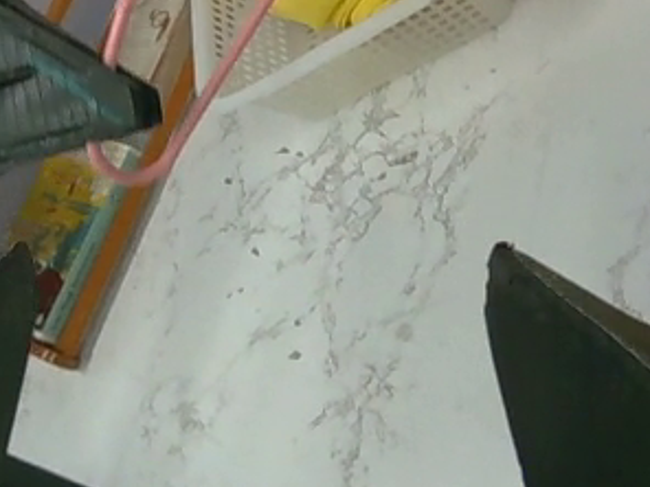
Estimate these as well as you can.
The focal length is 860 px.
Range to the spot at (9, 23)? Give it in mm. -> about 248 millimetres
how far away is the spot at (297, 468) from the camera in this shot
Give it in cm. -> about 61.8 centimetres
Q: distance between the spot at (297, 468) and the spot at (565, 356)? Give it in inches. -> about 20.7 inches
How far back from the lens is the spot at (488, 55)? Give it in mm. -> about 644 millimetres
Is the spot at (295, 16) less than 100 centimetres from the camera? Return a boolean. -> true
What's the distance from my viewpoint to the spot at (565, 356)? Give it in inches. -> about 4.5 inches
